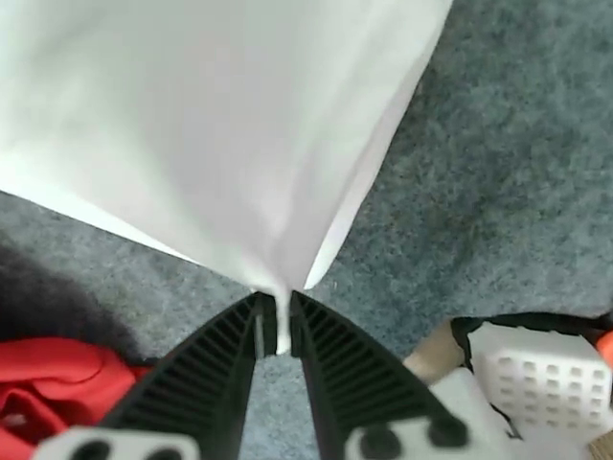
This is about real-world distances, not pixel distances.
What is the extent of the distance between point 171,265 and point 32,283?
48 millimetres

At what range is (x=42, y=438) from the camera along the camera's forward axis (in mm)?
145

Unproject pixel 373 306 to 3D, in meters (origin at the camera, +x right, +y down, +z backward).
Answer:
(0.026, 0.029, -0.166)

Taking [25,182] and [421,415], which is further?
[25,182]

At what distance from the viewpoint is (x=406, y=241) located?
0.507ft

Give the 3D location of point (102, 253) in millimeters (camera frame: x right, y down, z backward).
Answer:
(-68, 8, -146)

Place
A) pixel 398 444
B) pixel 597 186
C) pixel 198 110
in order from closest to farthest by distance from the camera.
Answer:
pixel 398 444
pixel 198 110
pixel 597 186

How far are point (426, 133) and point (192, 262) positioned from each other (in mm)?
88

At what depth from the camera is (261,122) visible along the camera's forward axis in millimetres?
125

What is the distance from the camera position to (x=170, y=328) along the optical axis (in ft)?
0.53

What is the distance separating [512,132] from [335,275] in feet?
0.25

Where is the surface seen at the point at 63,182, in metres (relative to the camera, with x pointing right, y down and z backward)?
(-0.069, -0.014, -0.125)

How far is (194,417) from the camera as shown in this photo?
0.08 meters

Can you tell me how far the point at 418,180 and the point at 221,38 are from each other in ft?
0.24

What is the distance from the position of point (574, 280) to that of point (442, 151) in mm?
82

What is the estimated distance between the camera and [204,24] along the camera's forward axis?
112 millimetres

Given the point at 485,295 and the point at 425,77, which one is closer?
the point at 425,77

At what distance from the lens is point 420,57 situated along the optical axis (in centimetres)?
12.2

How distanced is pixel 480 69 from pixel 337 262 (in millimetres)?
76

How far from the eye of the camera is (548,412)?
0.18m

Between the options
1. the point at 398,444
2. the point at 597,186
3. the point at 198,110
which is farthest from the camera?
the point at 597,186

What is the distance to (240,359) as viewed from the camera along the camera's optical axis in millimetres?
101
